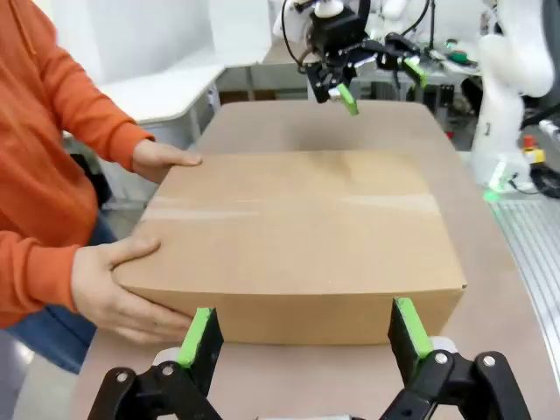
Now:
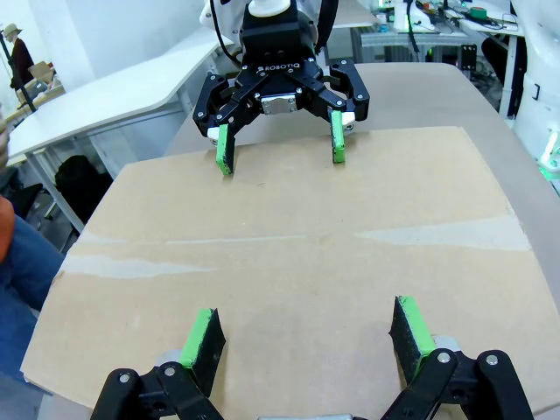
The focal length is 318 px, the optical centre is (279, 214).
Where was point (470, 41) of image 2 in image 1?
[448, 81]
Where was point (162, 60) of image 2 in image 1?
[173, 76]
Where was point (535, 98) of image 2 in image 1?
[486, 134]
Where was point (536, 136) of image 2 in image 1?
[486, 166]
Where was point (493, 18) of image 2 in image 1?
[473, 61]
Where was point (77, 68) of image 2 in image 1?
[88, 71]
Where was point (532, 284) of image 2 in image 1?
[435, 231]
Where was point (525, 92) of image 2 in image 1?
[479, 129]
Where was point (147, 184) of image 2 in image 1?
[199, 169]
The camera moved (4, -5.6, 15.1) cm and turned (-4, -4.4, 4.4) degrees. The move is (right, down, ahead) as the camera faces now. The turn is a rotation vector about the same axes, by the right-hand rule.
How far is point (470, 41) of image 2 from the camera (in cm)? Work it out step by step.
Match in image 1: (448, 81)
Lens distortion: too large to triangulate
Depth by eye ≈ 122.2 cm
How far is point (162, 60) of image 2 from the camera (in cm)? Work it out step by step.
Match in image 1: (173, 76)
Lens distortion: too large to triangulate
Depth by eye ≈ 110.2 cm
